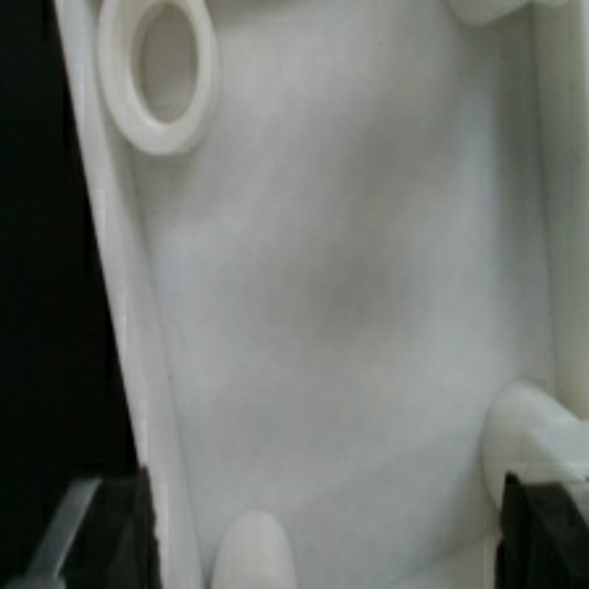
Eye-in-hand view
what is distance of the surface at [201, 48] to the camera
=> 0.127 m
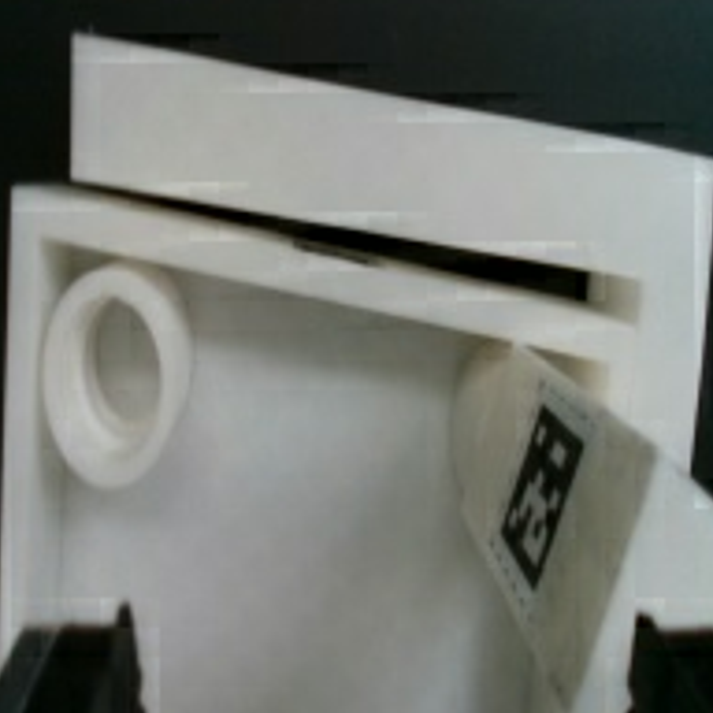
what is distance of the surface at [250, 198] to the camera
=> 0.149 m
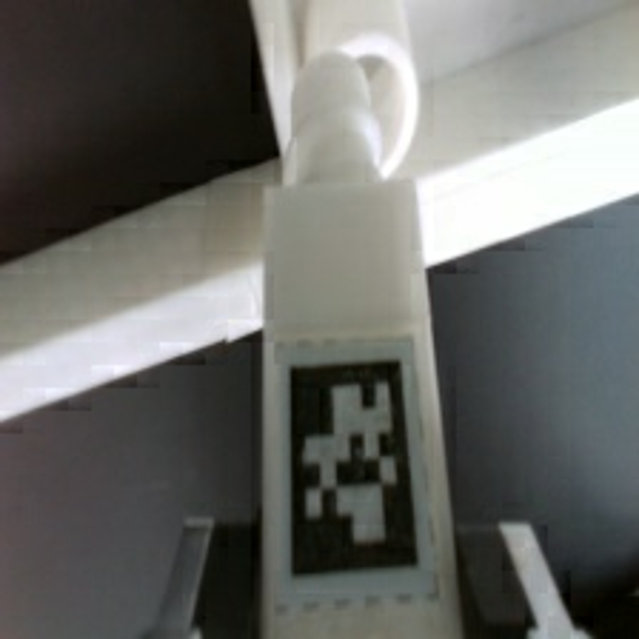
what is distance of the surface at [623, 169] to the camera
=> 0.153 m
